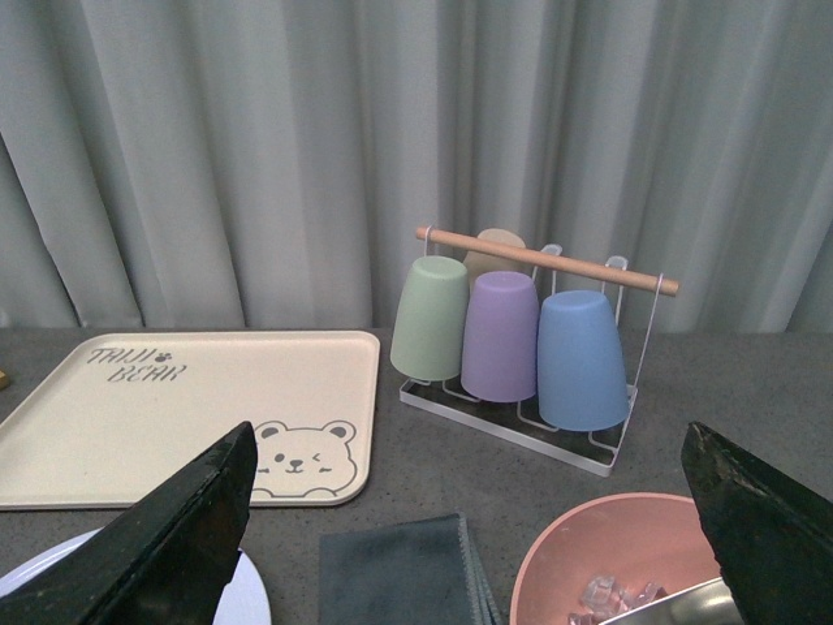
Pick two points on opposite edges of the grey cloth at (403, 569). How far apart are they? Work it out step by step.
Actual size ≈ 12.1 cm
Opposite edges: (320, 569), (482, 569)
Size in pixels = 482 - 320 = 162 px
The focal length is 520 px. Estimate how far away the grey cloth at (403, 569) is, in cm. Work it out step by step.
Depth = focal length · actual size / size in pixels = 520 · 12.1 / 162 = 38.8 cm
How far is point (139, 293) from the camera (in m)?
0.70
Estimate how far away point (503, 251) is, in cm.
49.8
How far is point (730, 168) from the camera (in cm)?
59.5
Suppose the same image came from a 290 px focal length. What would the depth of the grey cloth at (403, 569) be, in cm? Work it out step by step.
Depth = focal length · actual size / size in pixels = 290 · 12.1 / 162 = 21.7 cm
